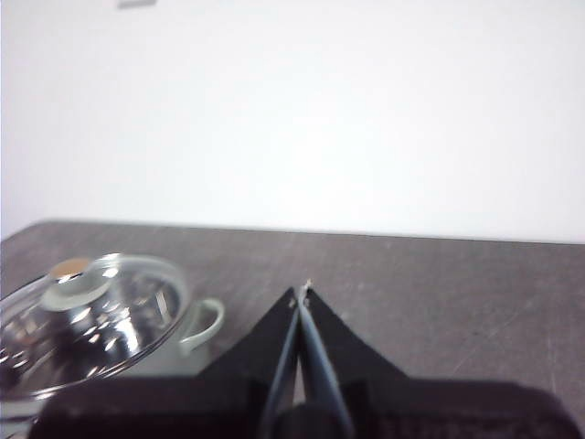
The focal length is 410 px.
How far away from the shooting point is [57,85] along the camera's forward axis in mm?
857

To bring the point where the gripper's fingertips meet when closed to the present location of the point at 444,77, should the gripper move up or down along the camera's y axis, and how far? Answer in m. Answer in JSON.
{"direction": "up", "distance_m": 0.260}

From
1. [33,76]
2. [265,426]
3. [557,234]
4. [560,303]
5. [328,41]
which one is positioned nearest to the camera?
[265,426]

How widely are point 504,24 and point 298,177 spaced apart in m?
0.433

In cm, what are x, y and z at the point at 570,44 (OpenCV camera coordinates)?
(41.0, -26.4, 62.4)

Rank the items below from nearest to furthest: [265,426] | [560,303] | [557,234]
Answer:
1. [265,426]
2. [560,303]
3. [557,234]

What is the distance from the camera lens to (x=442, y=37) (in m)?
0.661

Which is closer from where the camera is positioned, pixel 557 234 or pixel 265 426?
pixel 265 426

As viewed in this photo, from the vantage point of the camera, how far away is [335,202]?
84.3 cm

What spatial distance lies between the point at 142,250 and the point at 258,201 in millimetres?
263

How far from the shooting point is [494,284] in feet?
2.180

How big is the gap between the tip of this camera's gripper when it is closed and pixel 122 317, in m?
0.471

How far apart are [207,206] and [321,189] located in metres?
0.267

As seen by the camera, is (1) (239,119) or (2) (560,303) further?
(1) (239,119)

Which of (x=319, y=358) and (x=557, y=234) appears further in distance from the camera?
(x=557, y=234)

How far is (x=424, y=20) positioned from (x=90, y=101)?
66.9 cm

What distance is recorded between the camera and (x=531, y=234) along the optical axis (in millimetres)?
775

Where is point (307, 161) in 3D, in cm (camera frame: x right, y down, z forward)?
(1.5, -11.3, 81.5)

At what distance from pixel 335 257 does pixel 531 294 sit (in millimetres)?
325

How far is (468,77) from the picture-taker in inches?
26.68

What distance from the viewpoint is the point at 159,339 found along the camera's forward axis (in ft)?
1.331

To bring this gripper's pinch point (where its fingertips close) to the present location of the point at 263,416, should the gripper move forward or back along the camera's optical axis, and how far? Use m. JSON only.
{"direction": "back", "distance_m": 0.063}

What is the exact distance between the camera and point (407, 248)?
792 mm

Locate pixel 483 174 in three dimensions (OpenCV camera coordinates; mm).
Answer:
(331, -79, 743)

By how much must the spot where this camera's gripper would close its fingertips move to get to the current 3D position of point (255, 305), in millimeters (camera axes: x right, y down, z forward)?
(-72, 116, 533)

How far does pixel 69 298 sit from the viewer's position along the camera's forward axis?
425 millimetres

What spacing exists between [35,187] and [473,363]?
3.307 ft
